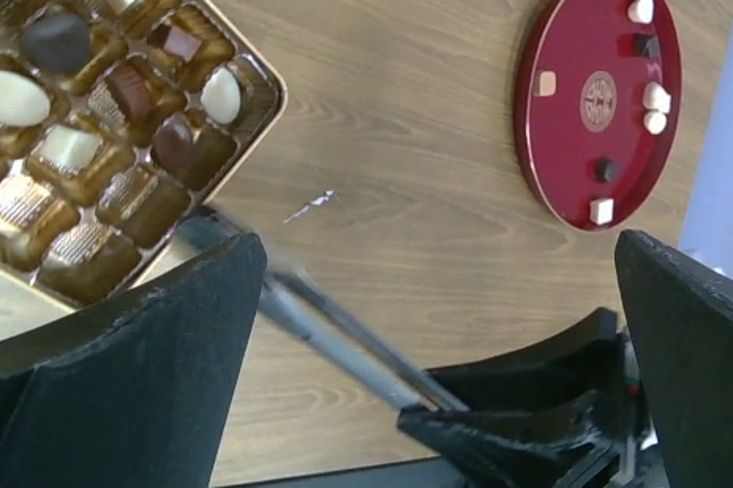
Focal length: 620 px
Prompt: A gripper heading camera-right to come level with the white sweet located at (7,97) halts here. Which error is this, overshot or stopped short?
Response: Overshot.

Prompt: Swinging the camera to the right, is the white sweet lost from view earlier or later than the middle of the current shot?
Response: Earlier.

